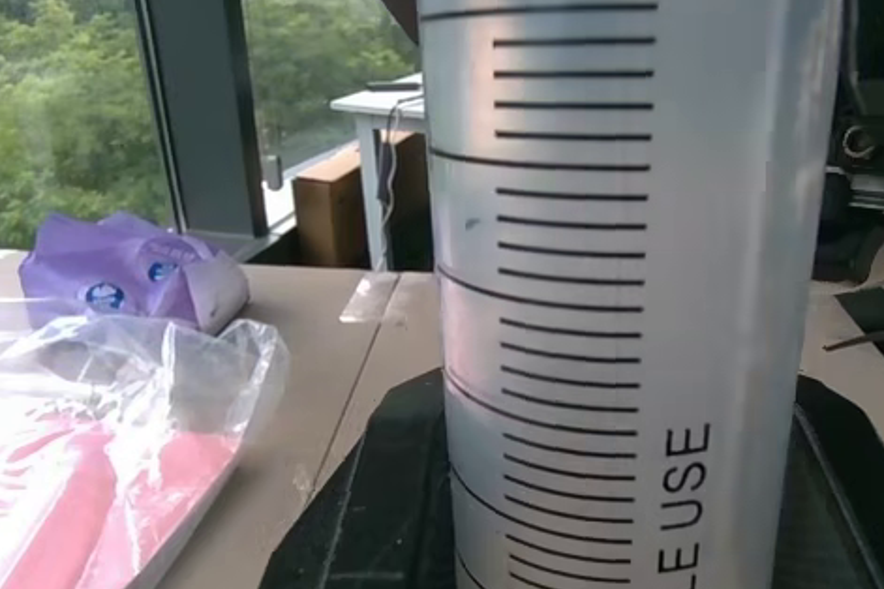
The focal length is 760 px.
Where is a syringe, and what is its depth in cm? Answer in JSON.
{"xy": [631, 45], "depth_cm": 5.4}
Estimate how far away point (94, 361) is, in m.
0.42
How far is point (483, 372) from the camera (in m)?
0.06
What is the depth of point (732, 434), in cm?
6.1
